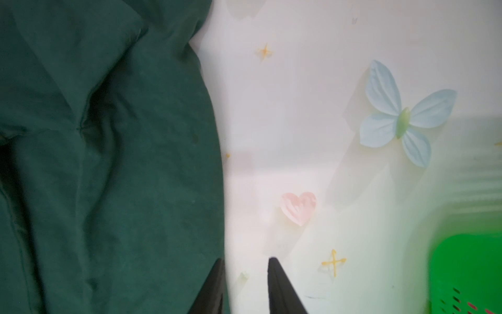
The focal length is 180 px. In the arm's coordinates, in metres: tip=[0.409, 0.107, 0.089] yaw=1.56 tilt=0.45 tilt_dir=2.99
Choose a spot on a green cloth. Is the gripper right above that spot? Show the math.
Green cloth: at (112, 175)
Where the gripper would land: (242, 216)
Offset right in the picture ≈ -0.119 m
Offset up in the picture ≈ 0.038 m
Picture right, in the arm's axes = (cos(yaw), sin(yaw)) = (cos(1.56), sin(1.56)) = (0.011, 1.000)
Picture up, in the arm's axes = (-sin(yaw), cos(yaw)) = (-1.000, 0.011)
Move = offset right × picture right + offset up × picture up = -0.119 × (0.011, 1.000) + 0.038 × (-1.000, 0.011) = (-0.039, -0.119) m
New position = tip + move = (0.409, 0.107) + (-0.039, -0.119) = (0.370, -0.012) m
Distance to move = √((-0.039)² + (-0.119)²) = 0.125 m
Lined up (within 0.02 m)? 0.125 ≥ 0.02, so no
